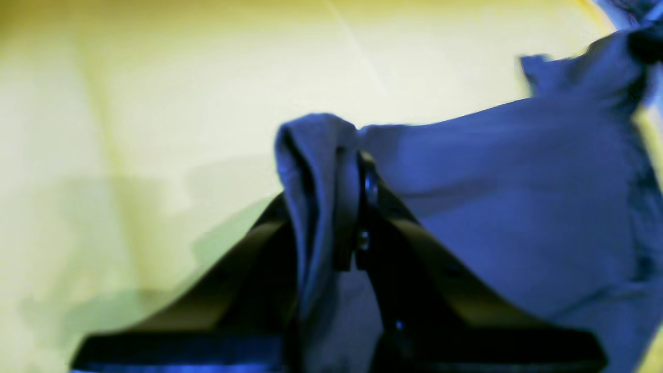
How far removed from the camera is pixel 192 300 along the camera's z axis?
5.8 centimetres

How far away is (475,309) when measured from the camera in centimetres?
5.5

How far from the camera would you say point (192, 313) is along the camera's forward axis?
54 mm

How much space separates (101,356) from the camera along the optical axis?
0.040 m

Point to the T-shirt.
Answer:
(517, 196)

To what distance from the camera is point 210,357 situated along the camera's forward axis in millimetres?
40

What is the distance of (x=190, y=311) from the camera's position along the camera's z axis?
2.16 inches

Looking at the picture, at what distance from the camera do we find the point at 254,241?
0.257 feet

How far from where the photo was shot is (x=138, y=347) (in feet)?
0.133
